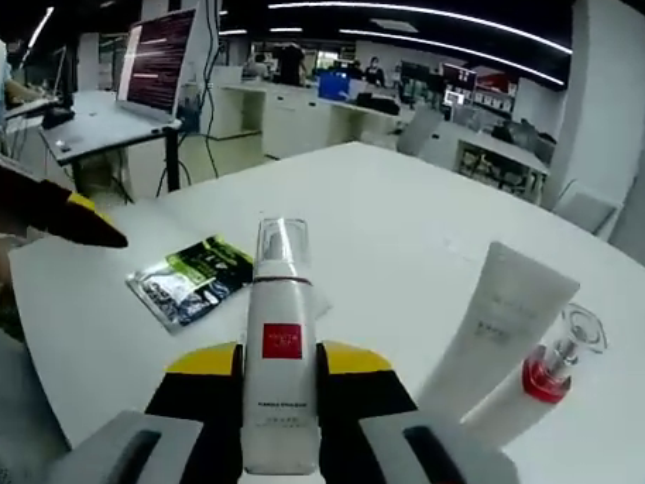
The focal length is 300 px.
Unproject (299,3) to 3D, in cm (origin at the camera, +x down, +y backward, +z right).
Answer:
(-408.4, -393.5, -24.3)

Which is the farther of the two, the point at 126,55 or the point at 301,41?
the point at 301,41

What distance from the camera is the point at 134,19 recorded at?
10.112 feet

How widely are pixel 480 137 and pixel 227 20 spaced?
4.718 meters

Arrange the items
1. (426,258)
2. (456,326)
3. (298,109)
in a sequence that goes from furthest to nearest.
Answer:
1. (298,109)
2. (426,258)
3. (456,326)

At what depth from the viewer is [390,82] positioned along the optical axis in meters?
5.034

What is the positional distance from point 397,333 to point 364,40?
19.838 feet

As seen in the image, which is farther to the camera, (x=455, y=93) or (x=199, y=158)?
(x=455, y=93)

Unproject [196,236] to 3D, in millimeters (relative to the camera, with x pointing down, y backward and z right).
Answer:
(-7, -435, -194)

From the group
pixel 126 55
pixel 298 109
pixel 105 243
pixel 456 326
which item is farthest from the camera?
pixel 298 109

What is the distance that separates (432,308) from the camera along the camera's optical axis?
1.248 ft

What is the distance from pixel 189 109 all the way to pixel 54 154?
3.621m

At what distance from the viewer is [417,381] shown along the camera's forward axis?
27.9 centimetres

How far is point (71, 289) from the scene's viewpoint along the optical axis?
0.276m

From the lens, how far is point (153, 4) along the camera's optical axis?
285.5 cm

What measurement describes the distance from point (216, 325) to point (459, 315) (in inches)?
12.22

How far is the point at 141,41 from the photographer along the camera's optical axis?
0.514 metres

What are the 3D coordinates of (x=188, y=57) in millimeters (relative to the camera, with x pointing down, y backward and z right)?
(-359, -455, -252)

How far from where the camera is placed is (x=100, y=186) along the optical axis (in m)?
1.833

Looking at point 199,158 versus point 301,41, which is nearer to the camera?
point 199,158

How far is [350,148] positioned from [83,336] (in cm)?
99.6

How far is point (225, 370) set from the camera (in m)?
0.087

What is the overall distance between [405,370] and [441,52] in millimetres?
6134
